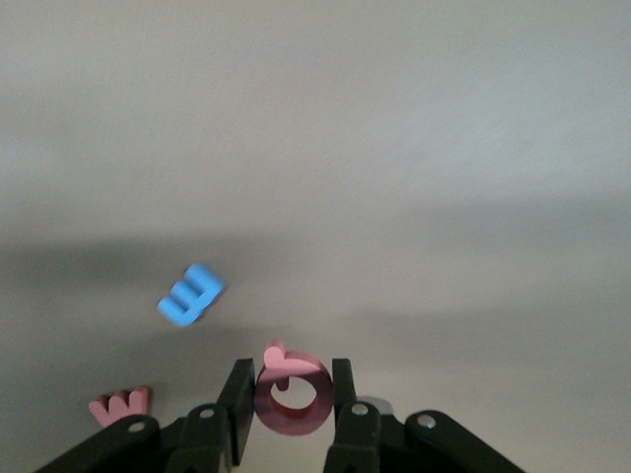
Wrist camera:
The span of the small blue foam letter at [193, 293] along its longest direction is 3.9cm.
The physical width of the small blue foam letter at [193, 293] comes out to 2.4cm.
Measured from the camera, the small blue foam letter at [193, 293] is 23.4cm away.
